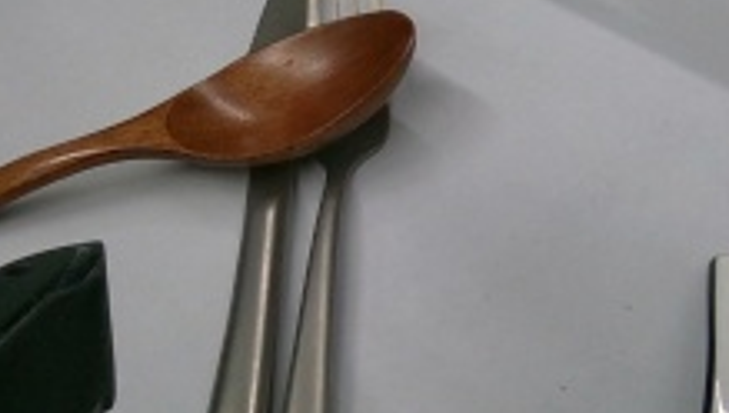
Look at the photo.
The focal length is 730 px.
Which is closer: the spot at pixel 724,368, the spot at pixel 271,164? -> I'd say the spot at pixel 724,368.
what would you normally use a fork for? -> it's normally used for picking up food and eating it.
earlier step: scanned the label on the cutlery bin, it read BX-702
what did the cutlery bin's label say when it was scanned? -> the cutlery bin's label said BX-702.
How far into the scene is the knife located at 247,364, counting from the camera? -> 14.6 cm or so.
What's farther from the viewpoint: the spot at pixel 540,194 or the spot at pixel 44,274? -> It's the spot at pixel 540,194.
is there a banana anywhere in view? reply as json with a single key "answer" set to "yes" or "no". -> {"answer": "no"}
How far away does the wooden spoon located at 224,114 sit from the point where this was shot? -> Somewhere near 17.5 cm.
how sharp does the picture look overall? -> a bit soft and low-res
